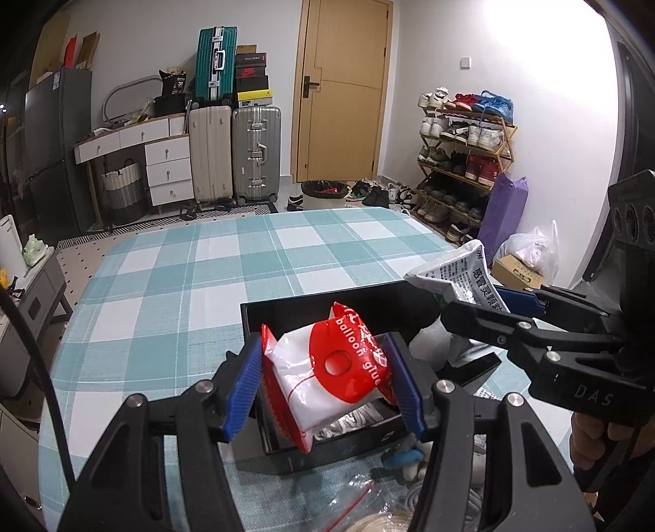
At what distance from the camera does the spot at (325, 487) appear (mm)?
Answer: The camera is 133 mm from the spot at (325, 487).
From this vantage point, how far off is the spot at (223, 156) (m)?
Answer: 1.526 m, roughly.
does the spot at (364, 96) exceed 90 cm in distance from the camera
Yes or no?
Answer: yes
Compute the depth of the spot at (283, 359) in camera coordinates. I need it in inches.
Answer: Depth: 4.1 in.
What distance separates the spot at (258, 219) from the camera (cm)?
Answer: Maybe 50.2 cm.
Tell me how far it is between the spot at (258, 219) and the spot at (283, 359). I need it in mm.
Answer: About 441 mm.
